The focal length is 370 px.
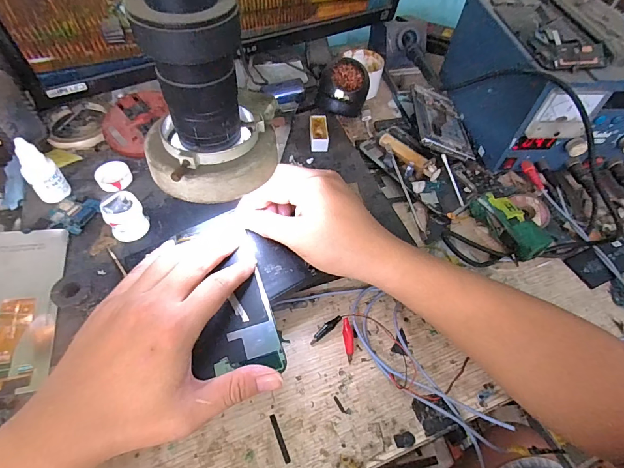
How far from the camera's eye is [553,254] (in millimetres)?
408

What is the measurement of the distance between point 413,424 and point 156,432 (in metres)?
0.196

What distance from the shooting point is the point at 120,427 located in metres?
0.231

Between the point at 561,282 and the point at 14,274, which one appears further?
the point at 561,282

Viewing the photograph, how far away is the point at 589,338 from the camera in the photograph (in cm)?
27.7

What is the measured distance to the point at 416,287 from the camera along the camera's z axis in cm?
29.6

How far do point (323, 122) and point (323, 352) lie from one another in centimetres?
28.2

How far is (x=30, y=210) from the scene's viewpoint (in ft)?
1.262

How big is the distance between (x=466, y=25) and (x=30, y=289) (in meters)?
0.601

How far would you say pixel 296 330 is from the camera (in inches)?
13.59

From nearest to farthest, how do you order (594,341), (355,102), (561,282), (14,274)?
(594,341)
(14,274)
(561,282)
(355,102)

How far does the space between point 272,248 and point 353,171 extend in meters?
0.153

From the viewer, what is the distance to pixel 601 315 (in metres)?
0.367

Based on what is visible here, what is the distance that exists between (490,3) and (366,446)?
1.727ft

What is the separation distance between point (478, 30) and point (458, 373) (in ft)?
1.408

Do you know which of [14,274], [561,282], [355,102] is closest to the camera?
[14,274]

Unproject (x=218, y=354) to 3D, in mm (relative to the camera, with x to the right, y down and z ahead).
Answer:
(-73, 94, 288)

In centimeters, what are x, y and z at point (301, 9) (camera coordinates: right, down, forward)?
(-1.4, -29.7, 48.5)

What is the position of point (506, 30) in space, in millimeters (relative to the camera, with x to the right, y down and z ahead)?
(226, -236, 425)

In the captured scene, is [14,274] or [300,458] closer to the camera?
[300,458]

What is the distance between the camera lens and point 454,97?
546mm

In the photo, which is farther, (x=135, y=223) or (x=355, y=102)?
(x=355, y=102)

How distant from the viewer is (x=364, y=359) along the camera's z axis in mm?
332
